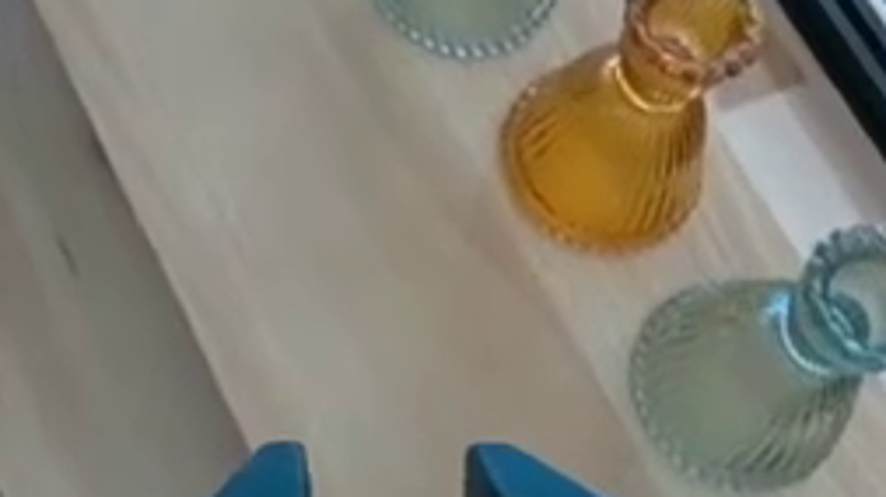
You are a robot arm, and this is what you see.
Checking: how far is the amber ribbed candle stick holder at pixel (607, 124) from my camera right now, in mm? 355 mm.
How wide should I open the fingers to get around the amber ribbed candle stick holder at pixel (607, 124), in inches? 2.1 in.
